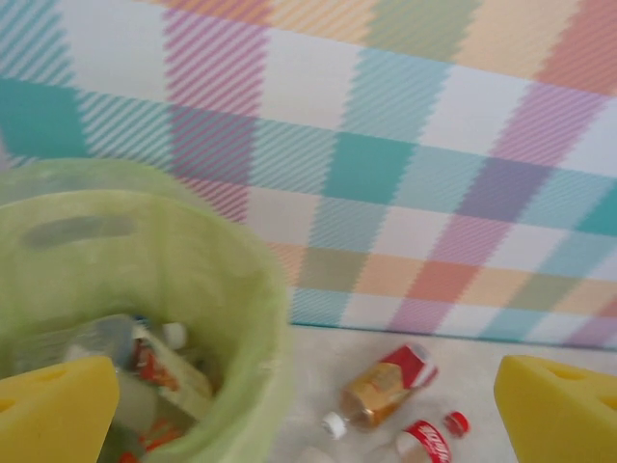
From the tips of the fingers, how far is it to the bin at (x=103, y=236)?
A. 1.443 meters
B. 0.319 meters
C. 0.679 meters
B
